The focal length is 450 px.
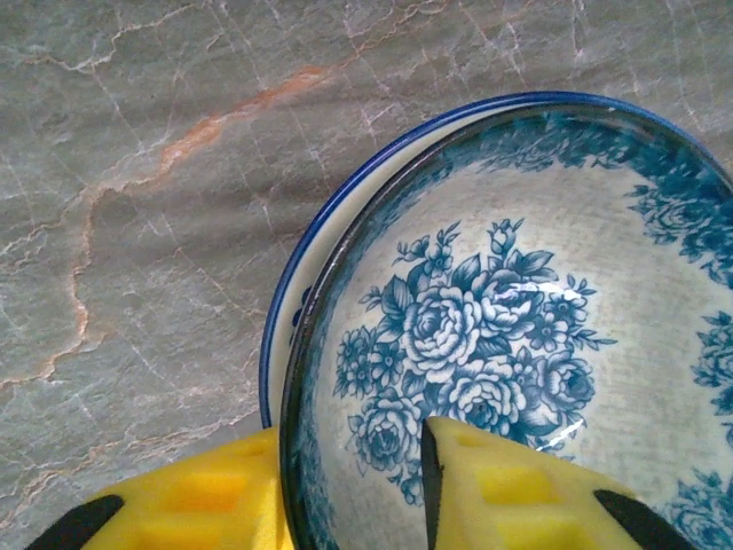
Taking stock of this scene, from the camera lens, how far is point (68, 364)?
133 mm

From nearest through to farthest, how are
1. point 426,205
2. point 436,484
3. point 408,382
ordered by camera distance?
1. point 436,484
2. point 426,205
3. point 408,382

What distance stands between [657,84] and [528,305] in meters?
0.091

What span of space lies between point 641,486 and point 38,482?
0.176 m

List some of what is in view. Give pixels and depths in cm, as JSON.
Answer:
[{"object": "blue floral bowl", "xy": [491, 332], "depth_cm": 13.0}]

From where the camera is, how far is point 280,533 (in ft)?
0.215

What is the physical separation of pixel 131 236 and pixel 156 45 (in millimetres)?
53

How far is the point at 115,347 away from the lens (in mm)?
135

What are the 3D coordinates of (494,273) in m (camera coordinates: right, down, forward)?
(0.037, -0.001, 0.126)

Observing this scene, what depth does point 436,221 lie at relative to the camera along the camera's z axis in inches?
4.43

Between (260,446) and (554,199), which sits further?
(554,199)

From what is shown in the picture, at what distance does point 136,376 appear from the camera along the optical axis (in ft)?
0.453

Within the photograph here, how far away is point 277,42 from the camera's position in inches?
4.95

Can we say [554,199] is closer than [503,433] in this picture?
Yes

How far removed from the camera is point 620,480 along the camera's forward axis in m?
0.120

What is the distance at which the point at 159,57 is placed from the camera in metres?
0.121

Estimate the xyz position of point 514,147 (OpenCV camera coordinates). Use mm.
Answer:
(31, -26, 90)

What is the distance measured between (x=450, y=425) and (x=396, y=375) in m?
0.036
